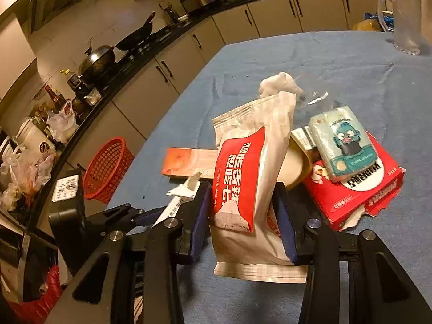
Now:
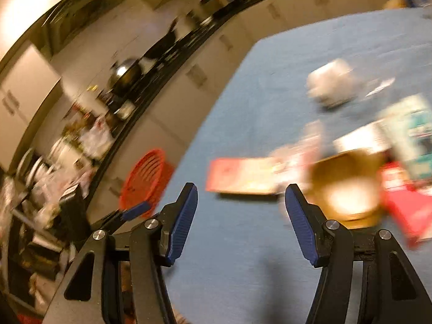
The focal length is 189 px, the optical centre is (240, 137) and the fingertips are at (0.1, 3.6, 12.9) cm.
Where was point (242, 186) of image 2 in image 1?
[191, 171]
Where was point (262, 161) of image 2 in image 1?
[211, 151]
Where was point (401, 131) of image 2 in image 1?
[325, 134]
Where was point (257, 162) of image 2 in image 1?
[206, 152]
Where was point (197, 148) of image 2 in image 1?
[155, 137]
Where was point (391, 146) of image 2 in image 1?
[315, 145]
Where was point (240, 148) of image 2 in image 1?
[193, 139]
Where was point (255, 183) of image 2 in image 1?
[203, 169]
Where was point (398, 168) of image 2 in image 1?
[321, 165]
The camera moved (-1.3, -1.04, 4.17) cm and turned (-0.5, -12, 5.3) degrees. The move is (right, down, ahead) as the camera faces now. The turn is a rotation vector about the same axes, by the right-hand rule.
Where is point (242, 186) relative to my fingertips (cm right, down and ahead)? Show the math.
In image 1: (191, 171)
Lens distortion: small
With the camera's turn undone = (191, 171) rotated by (0.5, 12, -5.3) degrees = (235, 171)
Disparity in y = 171 - 186 = -15 px
Pixels from centre = 171 - 137 = 34 px
Depth = (focal length × move down - pixels from centre × move ahead) / disparity = (189 × (-1.04) - 34 × 4.17) / (-15) = (-196.56 - 141.78) / (-15) = -338.34 / (-15) = 22.6 cm
Right of the camera = (x - centre x) × depth / focal length = (242 - 240) × 22.6 / 189 = 0.2 cm
Down from the camera = (y - centre y) × depth / focal length = (186 - 137) × 22.6 / 189 = 5.9 cm
From the fingertips = (right, down, depth) - fingertips = (0.2, 5.9, 22.6) - (0.1, 3.6, 12.9) = (0.1, 2.3, 9.7) cm
Would closing now pinch that exact spot? no
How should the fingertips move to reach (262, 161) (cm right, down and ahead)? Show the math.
In image 1: (211, 151)
Lens distortion: small
With the camera's turn undone = (211, 151) rotated by (0.5, 12, -5.3) degrees = (252, 150)
Disparity in y = 150 - 161 = -11 px
Pixels from centre = 150 - 137 = 13 px
Depth = (focal length × move down - pixels from centre × move ahead) / disparity = (189 × (-1.04) - 13 × 4.17) / (-11) = (-196.56 - 54.21) / (-11) = -250.77 / (-11) = 22.8 cm
Right of the camera = (x - centre x) × depth / focal length = (262 - 240) × 22.8 / 189 = 2.7 cm
Down from the camera = (y - centre y) × depth / focal length = (161 - 137) × 22.8 / 189 = 2.9 cm
From the fingertips = (right, down, depth) - fingertips = (2.7, 2.9, 22.8) - (0.1, 3.6, 12.9) = (2.6, -0.7, 9.9) cm
Would closing now pinch that exact spot? no
